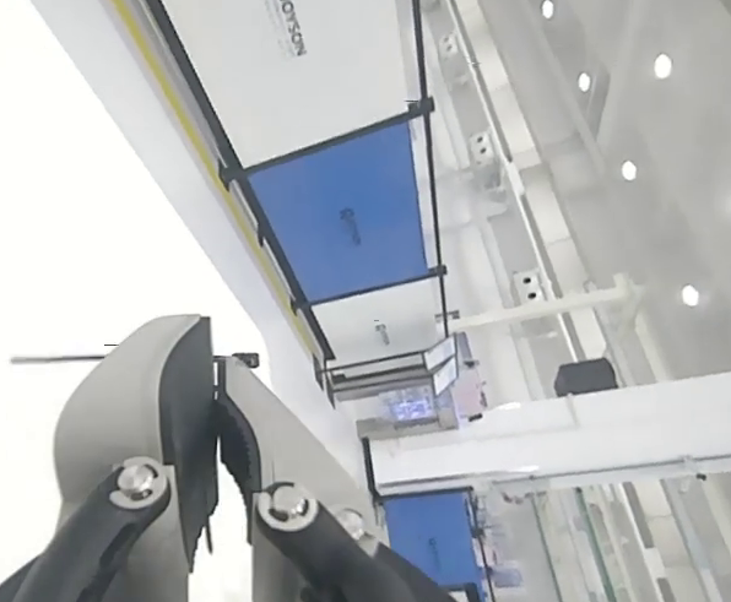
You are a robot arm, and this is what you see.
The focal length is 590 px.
Give an estimate of the distance between point (237, 194) and point (623, 586). (in feet) A rough figure will do. Leave out the unit.
13
What's the depth to point (176, 87) (feet)? A rough figure will do. Leave out the unit.
8
Is the camera more than 30 feet away from point (623, 586)? Write 1 for yes and 0 for no.
0
